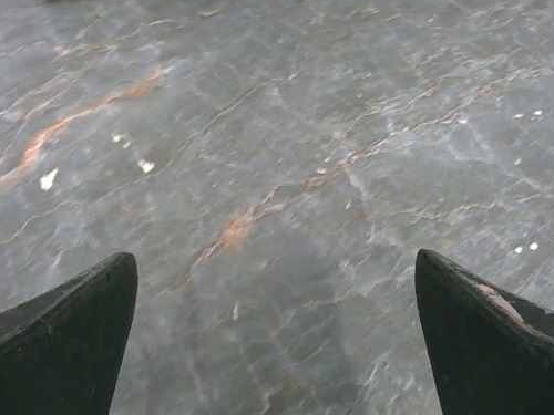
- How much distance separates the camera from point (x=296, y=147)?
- 0.238 m.
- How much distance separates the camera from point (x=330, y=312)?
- 0.202 m.
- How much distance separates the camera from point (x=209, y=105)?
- 0.251 m.
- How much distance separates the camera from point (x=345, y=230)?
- 0.218 m.
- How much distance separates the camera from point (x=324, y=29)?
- 0.274 m.
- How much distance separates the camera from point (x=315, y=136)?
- 0.241 m.
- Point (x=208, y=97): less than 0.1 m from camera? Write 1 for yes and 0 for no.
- 0
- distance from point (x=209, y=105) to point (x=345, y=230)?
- 0.097 m.
